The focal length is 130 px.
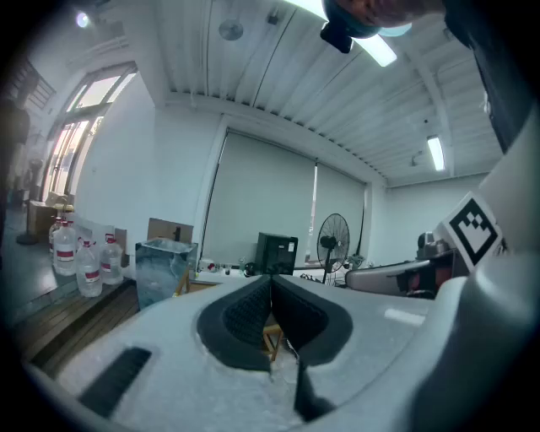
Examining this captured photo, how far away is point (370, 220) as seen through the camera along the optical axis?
9.066ft

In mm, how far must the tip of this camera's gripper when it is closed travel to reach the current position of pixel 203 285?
951

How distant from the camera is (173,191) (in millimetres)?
1405

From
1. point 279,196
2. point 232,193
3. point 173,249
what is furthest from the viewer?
point 279,196

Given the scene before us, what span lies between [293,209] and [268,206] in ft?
1.482

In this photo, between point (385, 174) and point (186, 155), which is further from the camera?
point (385, 174)

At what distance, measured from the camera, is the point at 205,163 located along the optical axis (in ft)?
5.144

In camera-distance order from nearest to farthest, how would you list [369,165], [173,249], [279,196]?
[173,249] → [279,196] → [369,165]

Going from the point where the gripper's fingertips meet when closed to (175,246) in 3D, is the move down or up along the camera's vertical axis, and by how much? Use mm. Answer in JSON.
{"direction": "down", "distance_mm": 343}

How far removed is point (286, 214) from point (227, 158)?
4.379 ft

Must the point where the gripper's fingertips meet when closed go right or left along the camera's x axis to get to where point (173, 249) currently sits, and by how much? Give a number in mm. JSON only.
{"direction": "left", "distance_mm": 1128}

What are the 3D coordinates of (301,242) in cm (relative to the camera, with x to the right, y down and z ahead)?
(55.7, 54.1, 221.7)

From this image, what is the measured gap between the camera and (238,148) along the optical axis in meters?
1.927

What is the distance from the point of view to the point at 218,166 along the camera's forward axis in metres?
1.816

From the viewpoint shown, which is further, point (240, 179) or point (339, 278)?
point (339, 278)

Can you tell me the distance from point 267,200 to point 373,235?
291.8cm

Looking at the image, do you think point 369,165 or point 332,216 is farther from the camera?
point 369,165

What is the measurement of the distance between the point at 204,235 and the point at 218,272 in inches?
21.72

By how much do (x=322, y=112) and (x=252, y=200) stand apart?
1.834m

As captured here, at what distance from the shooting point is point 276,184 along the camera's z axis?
2110 millimetres

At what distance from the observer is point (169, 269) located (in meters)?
0.895

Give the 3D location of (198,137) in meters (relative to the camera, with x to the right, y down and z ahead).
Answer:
(-1.038, -1.091, 1.540)

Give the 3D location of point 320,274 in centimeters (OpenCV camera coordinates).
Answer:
(92.3, 116.0, 214.8)

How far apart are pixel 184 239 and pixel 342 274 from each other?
288.9 cm

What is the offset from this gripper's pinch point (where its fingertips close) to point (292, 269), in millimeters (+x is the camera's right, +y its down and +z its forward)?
(250, 627, 1318)

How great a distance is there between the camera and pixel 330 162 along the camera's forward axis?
2.538 meters

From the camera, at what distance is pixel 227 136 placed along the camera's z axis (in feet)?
6.146
